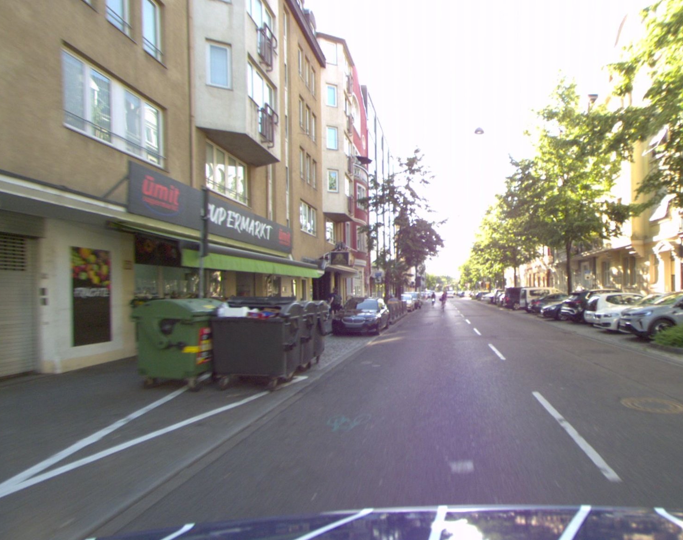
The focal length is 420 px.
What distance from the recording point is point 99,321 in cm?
1057

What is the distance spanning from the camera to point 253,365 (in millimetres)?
7212

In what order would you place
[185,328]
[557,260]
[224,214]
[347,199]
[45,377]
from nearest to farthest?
[185,328] < [45,377] < [224,214] < [347,199] < [557,260]

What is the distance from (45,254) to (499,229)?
36.7 meters

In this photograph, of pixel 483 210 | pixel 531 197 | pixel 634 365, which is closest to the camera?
pixel 634 365

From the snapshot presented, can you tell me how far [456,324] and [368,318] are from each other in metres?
7.05

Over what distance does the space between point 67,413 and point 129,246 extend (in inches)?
212

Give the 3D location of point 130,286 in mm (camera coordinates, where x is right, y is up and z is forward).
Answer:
(-4696, -434, 11498)

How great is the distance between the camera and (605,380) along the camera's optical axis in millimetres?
6919

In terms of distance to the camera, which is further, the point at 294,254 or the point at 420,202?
the point at 420,202

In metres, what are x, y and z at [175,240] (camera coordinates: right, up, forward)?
(-3.80, 0.69, 11.76)

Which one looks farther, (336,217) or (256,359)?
(336,217)

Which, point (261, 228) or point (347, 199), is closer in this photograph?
point (261, 228)

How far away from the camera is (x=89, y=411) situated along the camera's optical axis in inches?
271

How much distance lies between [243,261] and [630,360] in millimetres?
9991

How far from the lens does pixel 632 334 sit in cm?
1127

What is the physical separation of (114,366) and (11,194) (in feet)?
15.3

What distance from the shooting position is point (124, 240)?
11.3 metres

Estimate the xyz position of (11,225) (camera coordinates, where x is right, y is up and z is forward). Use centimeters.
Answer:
(-554, 73, 918)

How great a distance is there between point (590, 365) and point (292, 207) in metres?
16.6

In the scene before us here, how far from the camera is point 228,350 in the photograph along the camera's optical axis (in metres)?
7.29

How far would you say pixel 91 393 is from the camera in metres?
8.20

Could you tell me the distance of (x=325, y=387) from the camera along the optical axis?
26.5 ft
